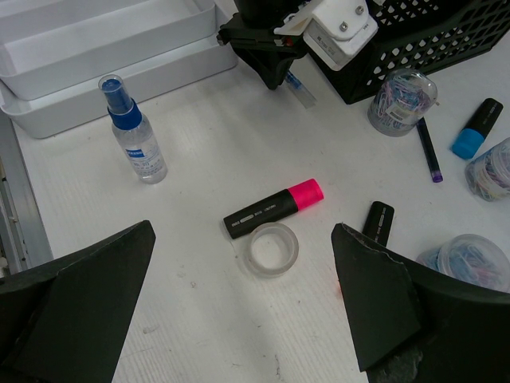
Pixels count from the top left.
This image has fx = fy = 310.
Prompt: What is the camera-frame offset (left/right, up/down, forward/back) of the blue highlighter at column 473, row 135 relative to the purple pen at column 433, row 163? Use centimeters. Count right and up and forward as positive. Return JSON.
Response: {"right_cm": 5.3, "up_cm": 3.4, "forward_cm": 0.6}

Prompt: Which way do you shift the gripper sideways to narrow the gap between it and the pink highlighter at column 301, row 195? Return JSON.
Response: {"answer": "right"}

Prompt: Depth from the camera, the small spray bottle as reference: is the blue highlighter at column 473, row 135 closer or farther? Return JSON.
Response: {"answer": "farther"}

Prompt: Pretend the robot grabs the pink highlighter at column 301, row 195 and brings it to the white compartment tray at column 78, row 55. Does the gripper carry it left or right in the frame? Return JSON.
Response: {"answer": "left"}

